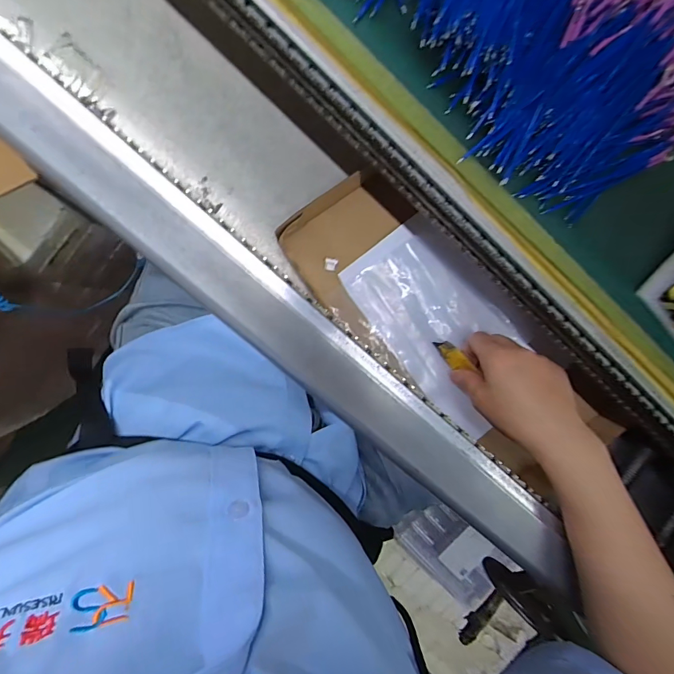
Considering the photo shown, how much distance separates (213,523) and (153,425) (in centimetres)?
18.2

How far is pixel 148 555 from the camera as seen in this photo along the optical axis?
18.4 cm

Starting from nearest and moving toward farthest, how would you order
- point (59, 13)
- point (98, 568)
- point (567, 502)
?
1. point (98, 568)
2. point (567, 502)
3. point (59, 13)

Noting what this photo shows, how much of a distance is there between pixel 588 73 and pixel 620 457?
17.06 inches

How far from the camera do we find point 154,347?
0.401 meters

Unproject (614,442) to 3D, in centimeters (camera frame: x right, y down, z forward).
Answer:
(33.4, 12.7, 46.8)

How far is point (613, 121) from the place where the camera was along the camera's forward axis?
0.267 meters

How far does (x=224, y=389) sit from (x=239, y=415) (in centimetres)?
2.8

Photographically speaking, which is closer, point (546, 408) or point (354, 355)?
point (354, 355)

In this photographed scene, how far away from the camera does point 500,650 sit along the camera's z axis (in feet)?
2.835

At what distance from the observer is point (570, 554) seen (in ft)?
0.998

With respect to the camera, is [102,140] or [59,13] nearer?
[102,140]

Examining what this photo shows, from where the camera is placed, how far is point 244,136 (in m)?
0.361

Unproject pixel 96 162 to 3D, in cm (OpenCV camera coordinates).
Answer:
(-14.8, -10.7, 24.0)

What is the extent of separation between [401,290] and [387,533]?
0.321 meters

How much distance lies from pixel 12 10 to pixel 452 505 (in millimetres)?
542

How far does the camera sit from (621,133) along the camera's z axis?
277mm

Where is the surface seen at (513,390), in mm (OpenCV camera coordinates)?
(144, 43, 317)

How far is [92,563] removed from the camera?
6.92 inches

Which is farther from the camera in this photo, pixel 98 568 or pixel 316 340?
pixel 316 340

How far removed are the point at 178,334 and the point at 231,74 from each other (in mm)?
251

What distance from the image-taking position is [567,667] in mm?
267

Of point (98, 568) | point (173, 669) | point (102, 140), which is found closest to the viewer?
point (173, 669)
